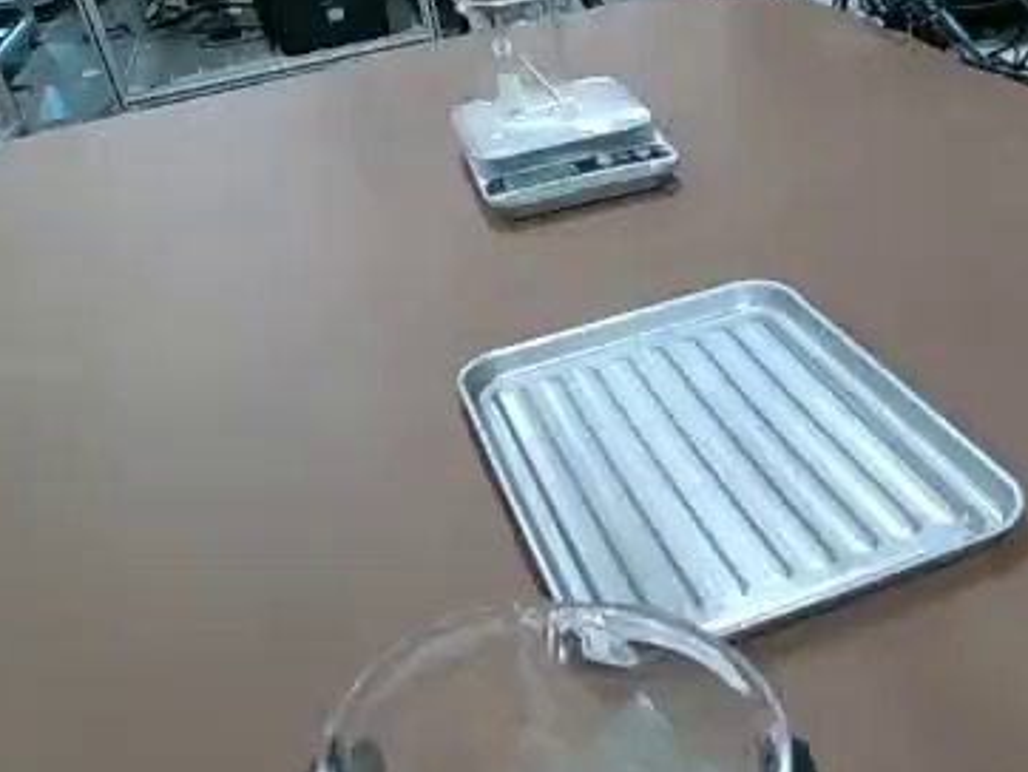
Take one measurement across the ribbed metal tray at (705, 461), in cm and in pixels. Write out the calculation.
Physical size ≈ 19.5 cm
Edges: (522, 524), (912, 394)
Size in pixels = sqrt((912 - 522)^2 + (524 - 394)^2) = 411 px
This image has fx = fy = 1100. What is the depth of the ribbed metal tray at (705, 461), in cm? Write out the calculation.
Depth = focal length * physical size / size in pixels = 1100 * 19.5 / 411 = 52.2 cm
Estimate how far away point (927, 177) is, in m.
0.773
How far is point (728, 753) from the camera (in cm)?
15.9
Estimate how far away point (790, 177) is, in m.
0.806
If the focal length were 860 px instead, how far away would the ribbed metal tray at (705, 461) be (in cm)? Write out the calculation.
Depth = focal length * physical size / size in pixels = 860 * 19.5 / 411 = 40.8 cm
